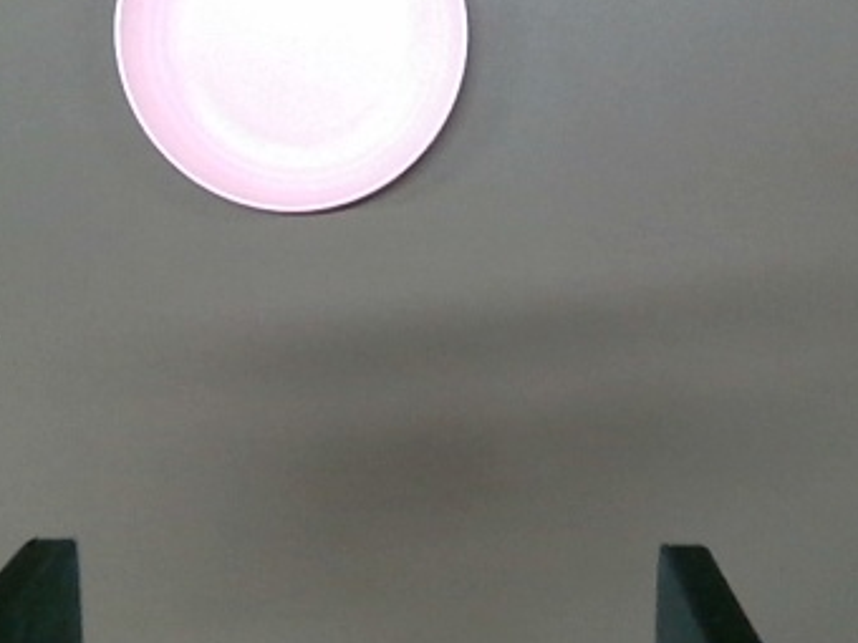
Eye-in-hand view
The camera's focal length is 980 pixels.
Break down the path from the hand to the pink plate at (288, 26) into its three gripper-frame parts. [meters] Just the number. Count right and down and forward as positive. Answer: (-0.074, -0.124, 0.409)
